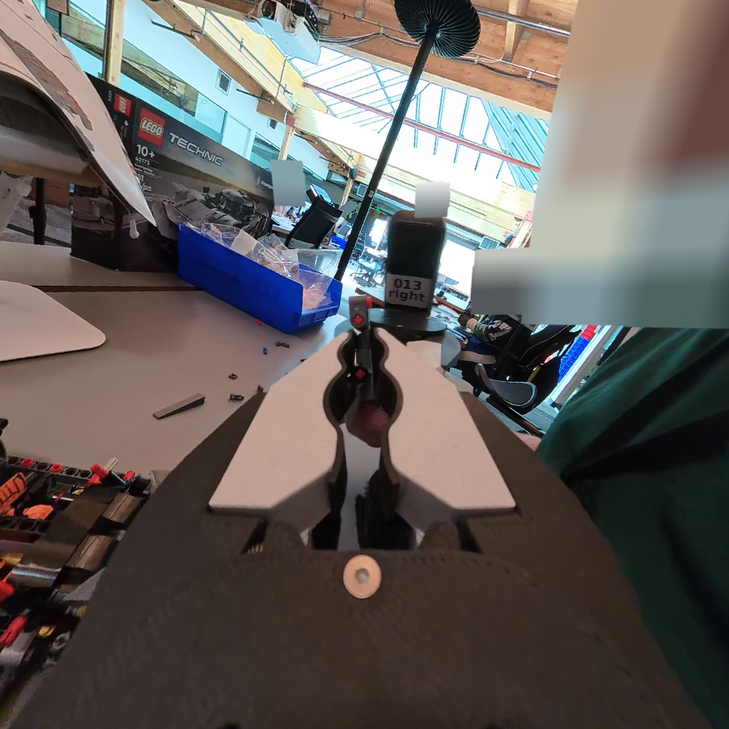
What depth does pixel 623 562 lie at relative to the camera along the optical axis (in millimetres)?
195

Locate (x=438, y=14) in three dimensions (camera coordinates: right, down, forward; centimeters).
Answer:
(31.4, -148.6, 129.9)

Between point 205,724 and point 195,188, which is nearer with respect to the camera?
point 205,724

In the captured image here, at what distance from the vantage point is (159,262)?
0.59m

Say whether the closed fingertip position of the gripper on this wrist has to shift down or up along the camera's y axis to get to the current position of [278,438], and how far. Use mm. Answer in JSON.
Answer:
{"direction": "down", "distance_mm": 35}

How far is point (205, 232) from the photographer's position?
0.57m

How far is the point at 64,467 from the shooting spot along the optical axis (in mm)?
204

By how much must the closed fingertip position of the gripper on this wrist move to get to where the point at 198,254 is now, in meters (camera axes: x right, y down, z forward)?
(-0.316, -0.194, 0.431)

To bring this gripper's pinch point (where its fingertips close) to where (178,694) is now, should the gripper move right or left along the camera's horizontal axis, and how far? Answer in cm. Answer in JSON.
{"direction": "left", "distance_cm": 2.3}

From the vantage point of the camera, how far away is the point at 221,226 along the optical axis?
1.888 feet

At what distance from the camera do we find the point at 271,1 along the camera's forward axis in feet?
11.04

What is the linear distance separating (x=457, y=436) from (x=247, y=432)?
5.5 centimetres

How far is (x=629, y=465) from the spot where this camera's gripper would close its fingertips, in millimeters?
225

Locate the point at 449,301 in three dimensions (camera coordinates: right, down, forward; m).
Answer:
(0.819, -0.604, 2.938)

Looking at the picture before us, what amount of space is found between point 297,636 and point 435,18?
202.0 centimetres

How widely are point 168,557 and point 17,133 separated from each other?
0.37 m

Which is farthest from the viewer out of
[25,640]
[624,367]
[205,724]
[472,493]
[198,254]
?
[198,254]

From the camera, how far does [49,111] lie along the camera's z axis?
0.819ft

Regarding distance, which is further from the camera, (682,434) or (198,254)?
(198,254)

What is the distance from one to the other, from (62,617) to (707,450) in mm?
345

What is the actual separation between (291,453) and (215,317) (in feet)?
1.71

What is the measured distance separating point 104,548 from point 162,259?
595 mm

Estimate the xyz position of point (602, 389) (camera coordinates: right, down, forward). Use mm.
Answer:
(214, 23, 275)

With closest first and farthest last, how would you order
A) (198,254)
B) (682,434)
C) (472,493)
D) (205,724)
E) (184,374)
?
1. (205,724)
2. (472,493)
3. (682,434)
4. (184,374)
5. (198,254)

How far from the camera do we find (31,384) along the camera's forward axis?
0.852 feet

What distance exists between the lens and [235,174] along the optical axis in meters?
0.65

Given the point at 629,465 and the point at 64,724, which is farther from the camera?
the point at 629,465
